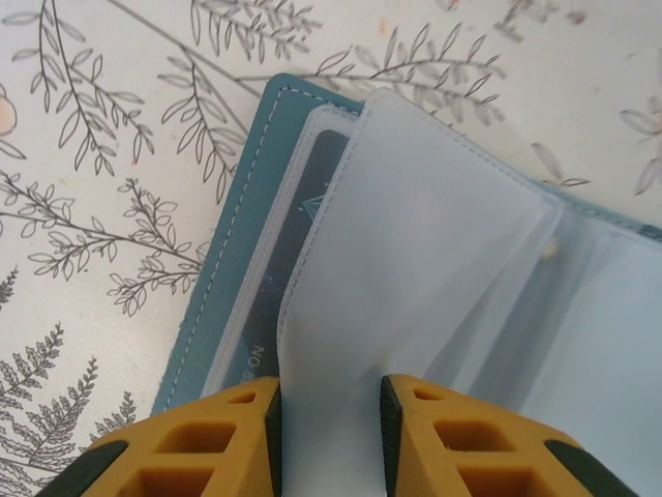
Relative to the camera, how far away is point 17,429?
0.363 feet

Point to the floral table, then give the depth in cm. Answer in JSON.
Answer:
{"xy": [93, 155], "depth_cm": 10.3}

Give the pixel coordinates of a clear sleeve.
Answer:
(414,238)

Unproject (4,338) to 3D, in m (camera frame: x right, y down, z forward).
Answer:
(-0.087, 0.024, 0.108)

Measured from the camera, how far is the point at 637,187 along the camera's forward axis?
0.11m

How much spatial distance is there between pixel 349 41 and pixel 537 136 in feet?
0.18

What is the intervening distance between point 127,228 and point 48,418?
0.06 m

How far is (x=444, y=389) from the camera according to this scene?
0.08 metres

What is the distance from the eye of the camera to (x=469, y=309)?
10.2 cm

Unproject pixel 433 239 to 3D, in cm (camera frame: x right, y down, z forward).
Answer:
(2.5, -0.2, 9.9)

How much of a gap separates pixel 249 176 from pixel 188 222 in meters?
0.02

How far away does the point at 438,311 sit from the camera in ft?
0.33

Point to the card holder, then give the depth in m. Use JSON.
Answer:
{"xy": [233, 270], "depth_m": 0.103}

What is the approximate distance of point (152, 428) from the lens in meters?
0.07

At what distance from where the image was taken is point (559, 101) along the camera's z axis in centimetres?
10.5

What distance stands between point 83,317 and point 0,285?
0.89 inches

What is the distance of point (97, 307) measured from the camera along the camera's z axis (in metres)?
0.11
